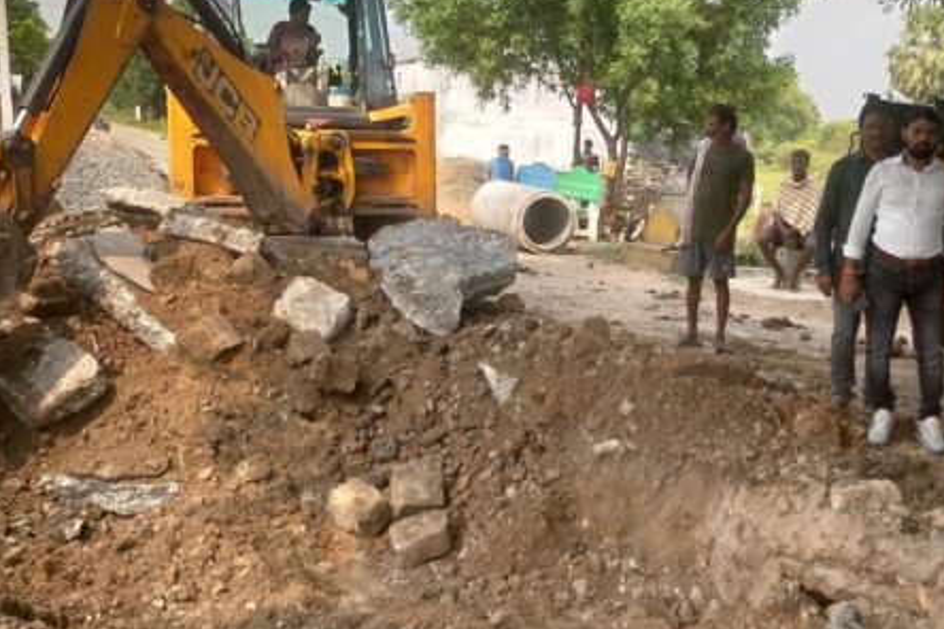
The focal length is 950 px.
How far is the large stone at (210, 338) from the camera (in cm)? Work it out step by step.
Endpoints: (182, 352), (234, 326)
Physical size ≈ 31.1 cm
Size in pixels = √((234 - 182)² + (352 - 326)²) = 58 px
Distance from the camera = focal length × physical size / size in pixels = 950 × 31.1 / 58 = 509.4 cm
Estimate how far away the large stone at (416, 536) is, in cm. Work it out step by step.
Endpoints: (390, 547), (452, 529)
Physical size ≈ 29.4 cm
Size in pixels = √((452 - 390)² + (547 - 529)²) = 65 px
Distance from the camera = focal length × physical size / size in pixels = 950 × 29.4 / 65 = 429.7 cm
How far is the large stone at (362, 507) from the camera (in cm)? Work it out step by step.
Endpoints: (326, 507), (390, 507)
Physical size ≈ 30.1 cm
Size in pixels = 390 - 326 = 64 px
Distance from the camera = focal length × physical size / size in pixels = 950 × 30.1 / 64 = 446.8 cm
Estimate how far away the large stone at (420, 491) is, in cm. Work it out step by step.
Endpoints: (416, 458), (416, 513)
Physical size ≈ 26.1 cm
Size in pixels = 513 - 458 = 55 px
Distance from the camera = focal length × physical size / size in pixels = 950 × 26.1 / 55 = 450.8 cm
